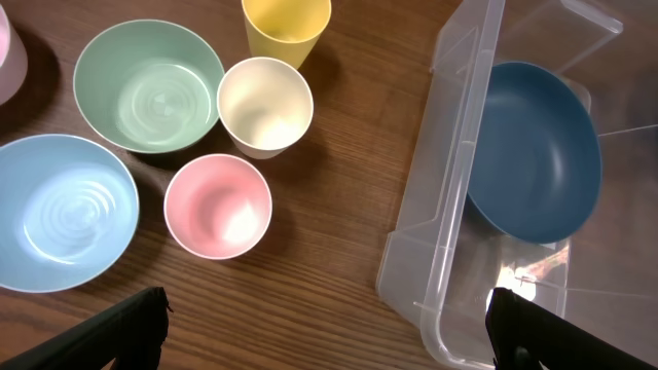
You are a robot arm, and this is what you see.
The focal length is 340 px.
Seen from the wrist camera, if the gripper carried a box over to the yellow cup seen at 286,22, which way would the gripper move, right or left?
Options: left | right
left
Turn the image upside down: which of the pink cup seen at 218,198 or the yellow cup seen at 286,22 would now appear lower?
Options: the yellow cup | the pink cup
the yellow cup
To close up the packing gap between the gripper and the yellow cup seen at 286,22, which direction should the yellow cup seen at 286,22 be pushed, as seen from the camera, left or right?
Options: left | right
right
Would cropping away the left half of this picture keep the pink cup seen at 218,198 in view?
Options: no | yes
no
